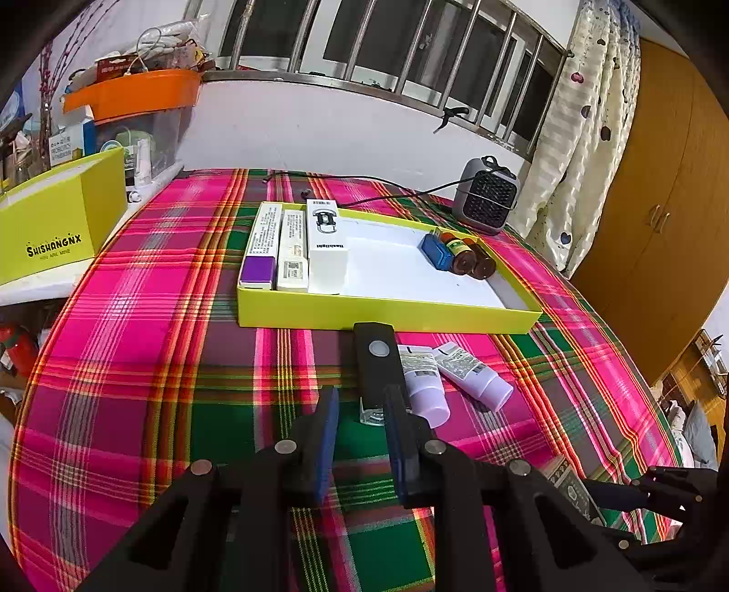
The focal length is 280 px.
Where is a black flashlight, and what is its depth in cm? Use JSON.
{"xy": [378, 360], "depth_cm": 16.6}
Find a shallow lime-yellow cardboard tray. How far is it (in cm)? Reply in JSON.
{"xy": [387, 314], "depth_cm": 20.2}
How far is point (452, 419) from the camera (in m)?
0.172
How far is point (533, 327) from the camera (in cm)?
28.3
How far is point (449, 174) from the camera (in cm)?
74.3
